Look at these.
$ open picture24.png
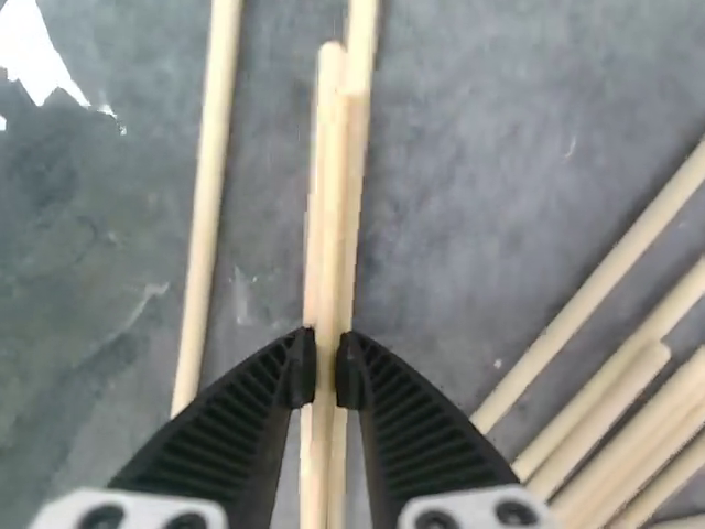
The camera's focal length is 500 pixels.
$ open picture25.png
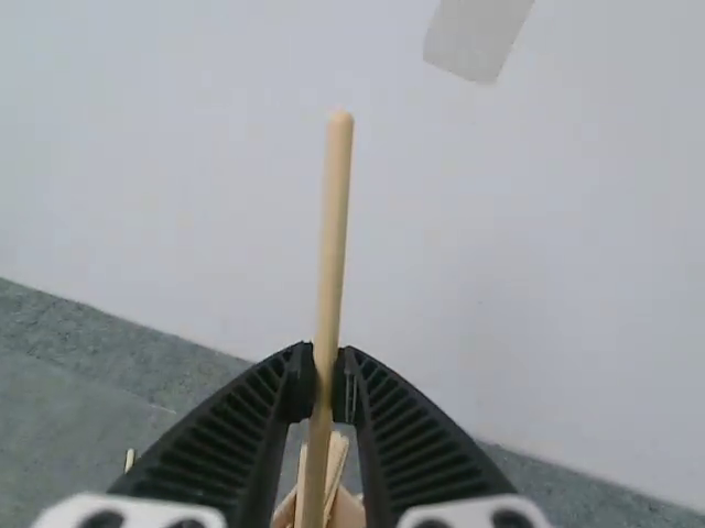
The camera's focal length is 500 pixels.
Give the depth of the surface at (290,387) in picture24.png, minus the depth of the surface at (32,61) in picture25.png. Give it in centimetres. -30.7 cm
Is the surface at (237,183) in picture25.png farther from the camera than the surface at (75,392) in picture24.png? Yes
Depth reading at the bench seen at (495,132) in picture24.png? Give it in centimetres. 11.4 cm
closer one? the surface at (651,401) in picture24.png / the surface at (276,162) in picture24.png The surface at (276,162) in picture24.png
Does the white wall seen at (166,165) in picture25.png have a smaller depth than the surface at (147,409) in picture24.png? No
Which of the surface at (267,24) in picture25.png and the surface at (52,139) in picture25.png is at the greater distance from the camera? The surface at (52,139) in picture25.png
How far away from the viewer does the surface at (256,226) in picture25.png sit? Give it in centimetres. 46.1 cm
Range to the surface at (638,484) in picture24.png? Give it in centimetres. 14.4 cm
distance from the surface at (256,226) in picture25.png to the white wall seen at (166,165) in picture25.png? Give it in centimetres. 9.4 cm
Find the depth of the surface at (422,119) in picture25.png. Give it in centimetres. 37.9 cm
